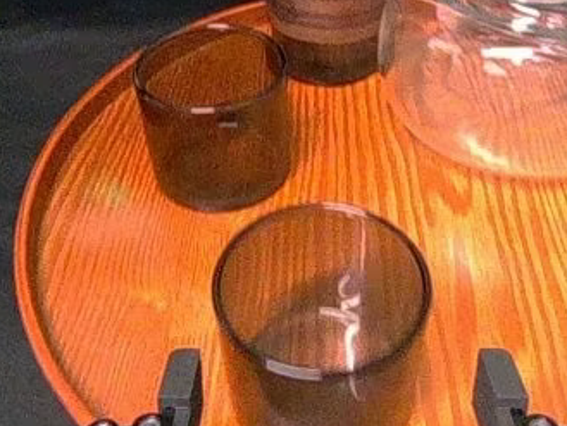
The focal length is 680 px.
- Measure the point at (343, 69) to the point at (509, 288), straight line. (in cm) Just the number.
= 15.5
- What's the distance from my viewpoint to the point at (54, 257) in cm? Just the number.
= 29.7
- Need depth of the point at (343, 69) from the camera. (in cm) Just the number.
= 36.7
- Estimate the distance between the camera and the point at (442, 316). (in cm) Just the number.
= 26.5
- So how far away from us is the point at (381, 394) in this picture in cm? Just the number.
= 19.8
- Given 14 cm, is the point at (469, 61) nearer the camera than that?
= no
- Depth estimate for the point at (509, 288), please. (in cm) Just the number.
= 27.2
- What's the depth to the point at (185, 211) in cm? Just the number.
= 31.3
